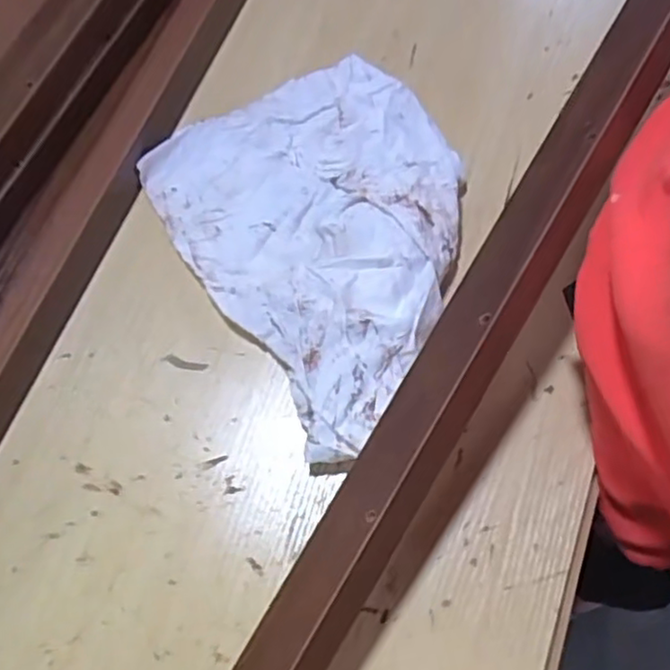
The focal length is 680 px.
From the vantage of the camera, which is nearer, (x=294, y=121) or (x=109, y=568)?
(x=109, y=568)

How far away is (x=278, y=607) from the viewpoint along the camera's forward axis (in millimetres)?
366

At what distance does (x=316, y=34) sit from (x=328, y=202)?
0.183 metres

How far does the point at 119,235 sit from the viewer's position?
544 mm

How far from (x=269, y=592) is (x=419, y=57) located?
45.0cm

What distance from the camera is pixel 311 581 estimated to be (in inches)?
14.32

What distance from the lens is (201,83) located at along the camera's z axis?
0.617 m

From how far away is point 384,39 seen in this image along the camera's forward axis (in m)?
0.610

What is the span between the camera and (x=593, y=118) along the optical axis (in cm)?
41.5

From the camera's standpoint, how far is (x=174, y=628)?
1.374 feet

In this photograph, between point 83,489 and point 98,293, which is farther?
point 98,293

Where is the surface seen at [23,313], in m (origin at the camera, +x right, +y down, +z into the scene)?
(-0.217, -0.012, 0.491)

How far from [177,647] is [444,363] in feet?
0.799

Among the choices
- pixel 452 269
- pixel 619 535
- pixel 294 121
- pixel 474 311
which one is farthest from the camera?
pixel 294 121

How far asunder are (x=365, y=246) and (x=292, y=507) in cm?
18.6

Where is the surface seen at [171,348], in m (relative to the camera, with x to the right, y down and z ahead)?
(-0.118, 0.011, 0.503)

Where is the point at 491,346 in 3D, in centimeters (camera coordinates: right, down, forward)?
(8.9, 0.7, 38.2)

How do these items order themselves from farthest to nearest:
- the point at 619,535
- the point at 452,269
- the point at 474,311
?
the point at 452,269 > the point at 619,535 > the point at 474,311

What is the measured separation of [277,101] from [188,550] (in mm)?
362

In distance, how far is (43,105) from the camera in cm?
51.9

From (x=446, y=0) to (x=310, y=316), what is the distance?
342 mm

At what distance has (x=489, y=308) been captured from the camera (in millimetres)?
388
